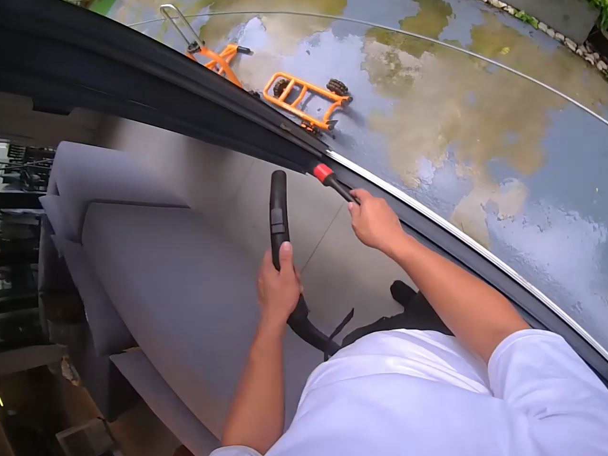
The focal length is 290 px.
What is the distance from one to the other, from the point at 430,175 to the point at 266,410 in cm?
138.4

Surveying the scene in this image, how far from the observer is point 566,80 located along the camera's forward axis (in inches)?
41.22

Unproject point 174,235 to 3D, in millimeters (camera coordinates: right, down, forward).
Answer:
(-792, 34, 1664)

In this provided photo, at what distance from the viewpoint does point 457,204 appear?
4.436 feet

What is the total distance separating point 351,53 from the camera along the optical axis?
165.2 centimetres

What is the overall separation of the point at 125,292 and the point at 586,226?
2550 mm

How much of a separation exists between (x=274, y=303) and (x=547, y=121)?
68.67 inches

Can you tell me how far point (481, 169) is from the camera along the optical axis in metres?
1.307

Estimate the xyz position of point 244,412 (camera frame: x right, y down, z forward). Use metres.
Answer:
(-0.096, 0.272, 0.369)

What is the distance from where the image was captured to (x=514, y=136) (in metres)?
1.239

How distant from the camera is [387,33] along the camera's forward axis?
1.539 meters

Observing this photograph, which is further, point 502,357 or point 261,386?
point 261,386

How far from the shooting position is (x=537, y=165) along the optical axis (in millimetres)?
1180

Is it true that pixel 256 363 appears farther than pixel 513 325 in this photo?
Yes

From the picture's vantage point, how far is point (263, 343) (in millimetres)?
413

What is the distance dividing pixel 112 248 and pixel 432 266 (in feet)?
5.011

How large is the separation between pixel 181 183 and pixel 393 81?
1.474m

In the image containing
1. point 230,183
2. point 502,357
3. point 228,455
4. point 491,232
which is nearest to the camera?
point 502,357

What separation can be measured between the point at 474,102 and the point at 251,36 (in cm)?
177.9

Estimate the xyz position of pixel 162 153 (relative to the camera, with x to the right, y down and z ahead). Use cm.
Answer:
(-94.5, -50.4, 173.2)

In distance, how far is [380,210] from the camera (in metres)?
0.470

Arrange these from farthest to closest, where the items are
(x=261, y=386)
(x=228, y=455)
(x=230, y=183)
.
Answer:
(x=230, y=183), (x=261, y=386), (x=228, y=455)

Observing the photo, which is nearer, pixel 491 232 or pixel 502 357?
pixel 502 357
